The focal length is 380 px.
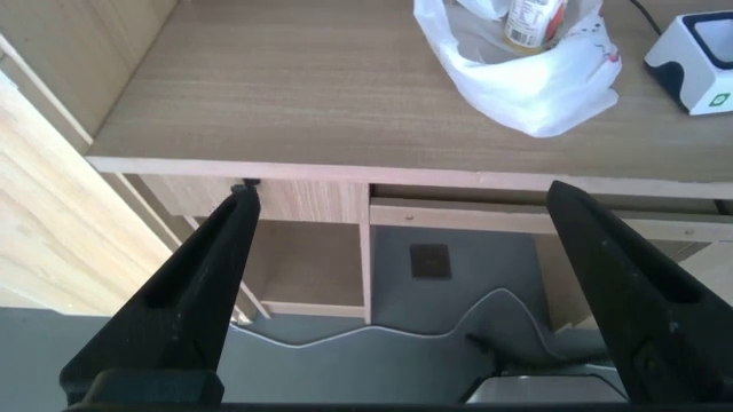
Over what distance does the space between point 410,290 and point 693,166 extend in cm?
73.3

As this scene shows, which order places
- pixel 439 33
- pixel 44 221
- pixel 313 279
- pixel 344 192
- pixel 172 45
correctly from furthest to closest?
1. pixel 313 279
2. pixel 44 221
3. pixel 172 45
4. pixel 344 192
5. pixel 439 33

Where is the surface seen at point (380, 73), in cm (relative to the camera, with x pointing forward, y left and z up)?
(48.6, -2.1, 18.3)

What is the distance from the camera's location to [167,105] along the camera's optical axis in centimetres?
45.5

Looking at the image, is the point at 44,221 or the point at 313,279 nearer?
the point at 44,221

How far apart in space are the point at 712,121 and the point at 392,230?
0.796 meters

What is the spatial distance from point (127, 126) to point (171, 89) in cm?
7.2

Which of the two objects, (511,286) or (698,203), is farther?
(511,286)

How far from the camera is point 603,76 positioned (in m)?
0.407

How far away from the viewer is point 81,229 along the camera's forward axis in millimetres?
580

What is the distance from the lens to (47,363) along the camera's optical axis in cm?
98.7

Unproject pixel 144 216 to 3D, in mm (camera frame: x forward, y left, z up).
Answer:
(542, 315, -1)

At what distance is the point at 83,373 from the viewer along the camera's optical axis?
0.068m

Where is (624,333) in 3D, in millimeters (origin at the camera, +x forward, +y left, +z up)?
(89, -61, -28)

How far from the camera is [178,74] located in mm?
485

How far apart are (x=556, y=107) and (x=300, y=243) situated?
29.92 inches

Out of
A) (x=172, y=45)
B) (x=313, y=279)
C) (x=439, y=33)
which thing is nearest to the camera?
(x=439, y=33)

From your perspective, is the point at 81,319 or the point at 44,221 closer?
the point at 44,221

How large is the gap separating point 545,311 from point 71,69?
1.089 m

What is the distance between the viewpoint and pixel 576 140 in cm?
42.6

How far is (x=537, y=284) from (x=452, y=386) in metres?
0.375

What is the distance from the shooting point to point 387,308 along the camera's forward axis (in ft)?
3.375

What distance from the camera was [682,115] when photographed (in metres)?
0.449
